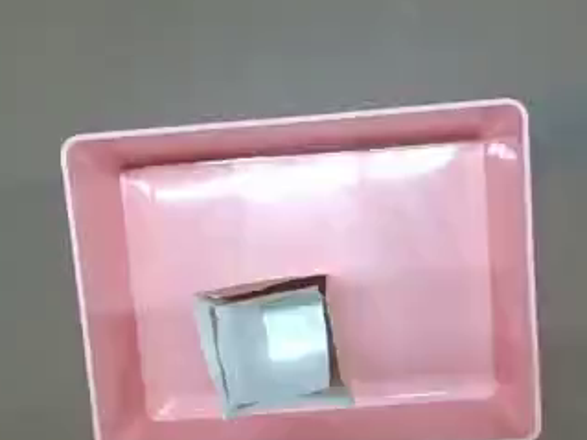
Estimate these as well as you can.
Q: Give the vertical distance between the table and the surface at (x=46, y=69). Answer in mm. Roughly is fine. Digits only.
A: 0
